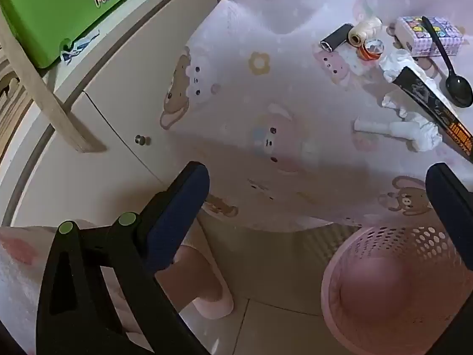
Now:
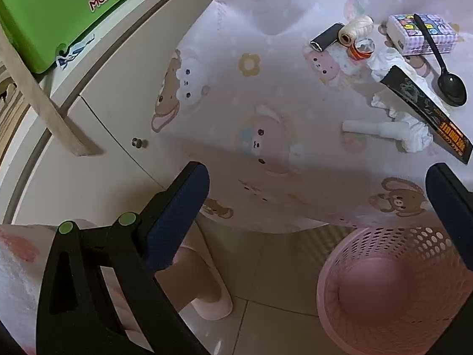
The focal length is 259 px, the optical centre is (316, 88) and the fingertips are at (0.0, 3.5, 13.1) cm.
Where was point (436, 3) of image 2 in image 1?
[443, 6]
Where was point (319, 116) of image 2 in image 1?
[331, 116]
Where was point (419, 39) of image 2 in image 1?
[427, 41]
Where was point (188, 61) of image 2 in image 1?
[197, 58]
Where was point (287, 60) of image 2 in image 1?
[297, 60]
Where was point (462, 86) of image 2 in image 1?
[469, 88]
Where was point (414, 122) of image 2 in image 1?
[424, 122]
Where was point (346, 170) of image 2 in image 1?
[358, 168]
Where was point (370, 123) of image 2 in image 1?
[381, 123]
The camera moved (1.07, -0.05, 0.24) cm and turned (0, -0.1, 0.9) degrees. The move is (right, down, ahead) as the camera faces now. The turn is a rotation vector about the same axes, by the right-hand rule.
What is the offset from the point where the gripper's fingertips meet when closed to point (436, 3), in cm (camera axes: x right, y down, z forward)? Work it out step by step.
Same point in image 1: (443, 6)
Lens distortion: too large to triangulate
Depth ≈ 29.1 cm
Right of the camera ≈ 15.3 cm
Down from the camera ≈ -10.8 cm
Offset = (right, down, depth) - fingertips = (15.3, -10.8, 29.1) - (0.0, 3.5, 13.1) = (15.3, -14.3, 16.0) cm
Between the fingers? no
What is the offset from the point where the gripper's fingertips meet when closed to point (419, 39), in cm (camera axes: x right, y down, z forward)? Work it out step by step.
Same point in image 1: (427, 41)
Lens distortion: too large to triangulate
Depth ≈ 26.2 cm
Right of the camera ≈ 11.2 cm
Down from the camera ≈ -5.4 cm
Offset = (right, down, depth) - fingertips = (11.2, -5.4, 26.2) - (0.0, 3.5, 13.1) = (11.2, -8.9, 13.1) cm
Between the fingers? no
